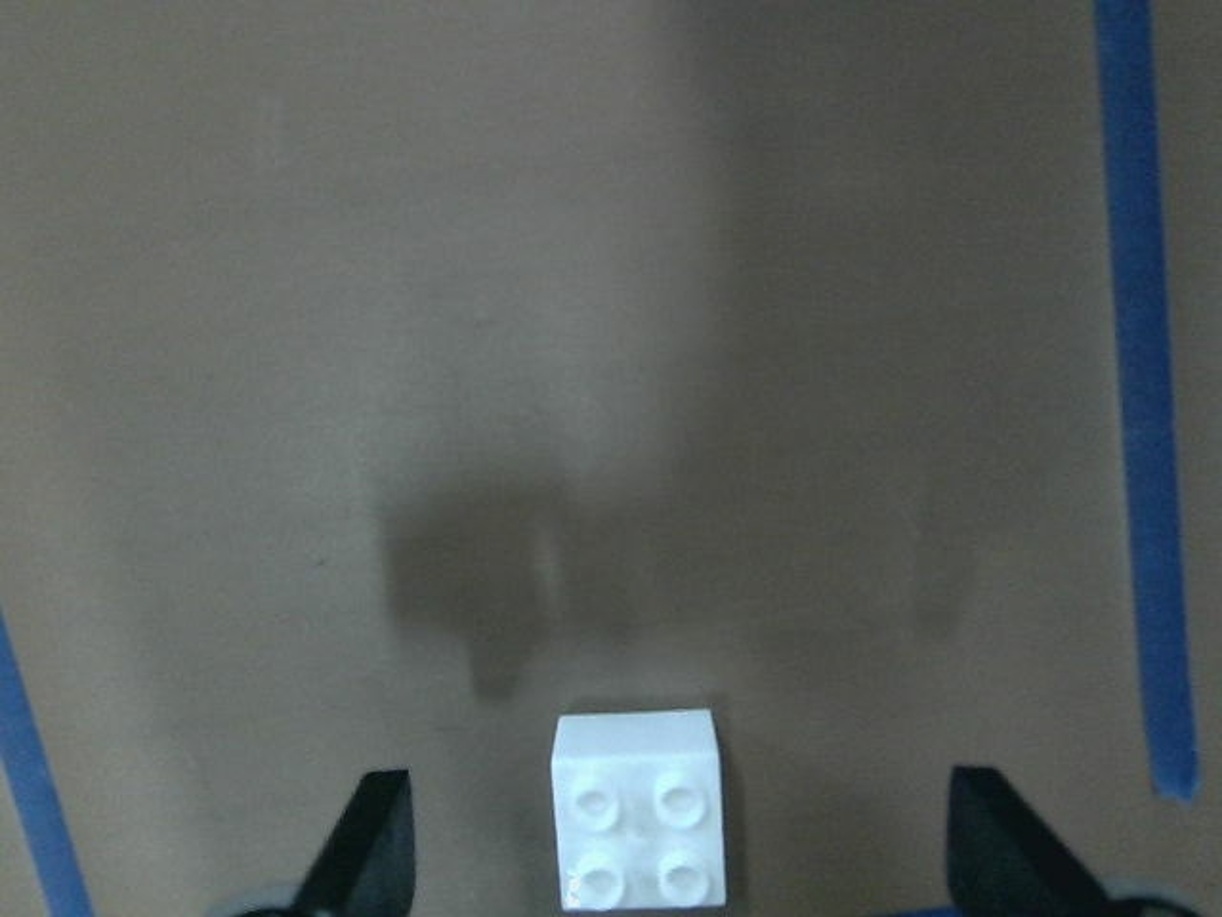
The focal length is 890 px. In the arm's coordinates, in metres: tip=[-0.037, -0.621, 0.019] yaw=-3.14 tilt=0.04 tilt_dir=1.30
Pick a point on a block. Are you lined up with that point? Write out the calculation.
Block: pixel (638, 809)
Where the gripper would land: (680, 745)
Gap right in the picture ≈ -0.008 m
Gap up in the picture ≈ -0.013 m
Picture right, in the arm's axes = (cos(yaw), sin(yaw)) = (cos(-3.14), sin(-3.14)) = (-1.000, -0.002)
Picture up, in the arm's axes = (-sin(yaw), cos(yaw)) = (0.002, -1.000)
Move = gap right · picture right + gap up · picture up = -0.008 · (-1.000, -0.002) + (-0.013) · (0.002, -1.000) = (0.008, 0.013) m
Goal = tip + move = (-0.037, -0.621) + (0.008, 0.013) = (-0.029, -0.608) m
Distance to move = √(0.008² + 0.013²) = 0.015 m
Lined up (within 0.02 m)? 0.015 < 0.02, so yes
